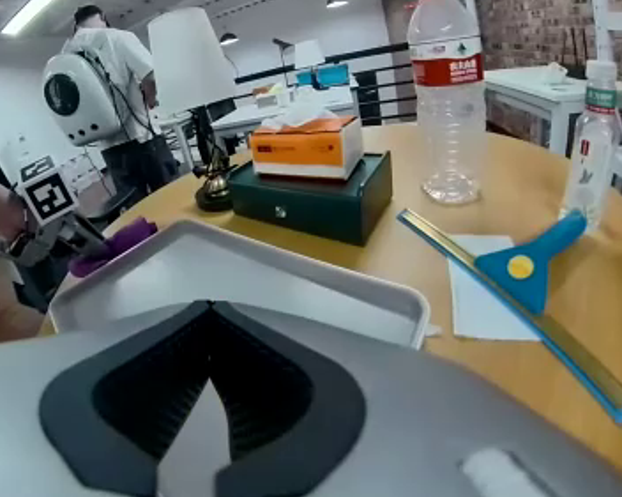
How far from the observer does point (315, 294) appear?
0.30m

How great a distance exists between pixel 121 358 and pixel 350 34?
5671mm

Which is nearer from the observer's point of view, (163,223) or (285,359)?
(285,359)

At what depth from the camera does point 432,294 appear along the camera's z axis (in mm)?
303

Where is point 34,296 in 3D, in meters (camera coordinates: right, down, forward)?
(-0.899, 0.242, 0.622)

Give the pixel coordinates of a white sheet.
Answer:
(493, 301)

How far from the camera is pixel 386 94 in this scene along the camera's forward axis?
10.912 feet

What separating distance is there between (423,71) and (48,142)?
4.28m

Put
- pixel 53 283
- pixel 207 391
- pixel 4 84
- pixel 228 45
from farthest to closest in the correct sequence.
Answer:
1. pixel 228 45
2. pixel 4 84
3. pixel 53 283
4. pixel 207 391

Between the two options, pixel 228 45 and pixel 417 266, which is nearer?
pixel 417 266

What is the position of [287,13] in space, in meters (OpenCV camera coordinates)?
(-0.128, -4.279, 3.811)

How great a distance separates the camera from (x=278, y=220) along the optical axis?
1.397 feet

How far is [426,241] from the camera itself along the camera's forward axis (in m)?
0.37

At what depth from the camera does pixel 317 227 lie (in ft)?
1.29

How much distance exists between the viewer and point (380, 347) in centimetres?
8.9

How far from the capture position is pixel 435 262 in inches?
13.31

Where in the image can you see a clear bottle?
(447, 110)

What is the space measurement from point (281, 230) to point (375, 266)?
0.15m

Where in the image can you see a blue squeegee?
(538, 269)

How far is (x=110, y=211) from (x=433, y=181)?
87.2 centimetres
